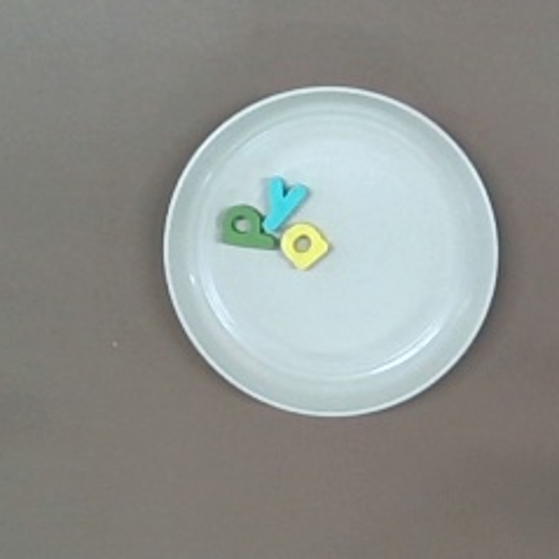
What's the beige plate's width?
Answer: 20.0 cm
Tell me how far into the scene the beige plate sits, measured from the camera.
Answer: 56.7 cm
